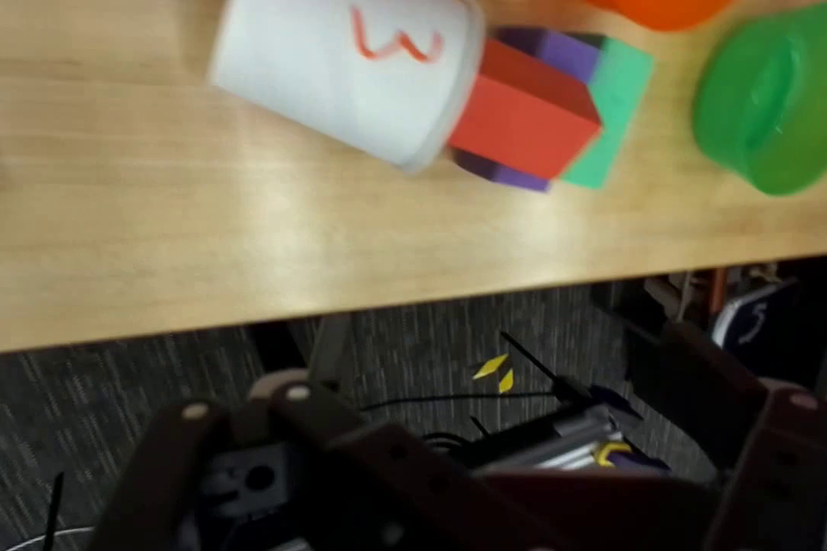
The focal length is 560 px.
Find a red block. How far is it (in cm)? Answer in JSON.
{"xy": [530, 119], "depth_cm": 23.4}
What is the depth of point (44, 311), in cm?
25.5
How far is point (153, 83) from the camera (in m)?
0.24
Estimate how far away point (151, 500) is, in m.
0.08
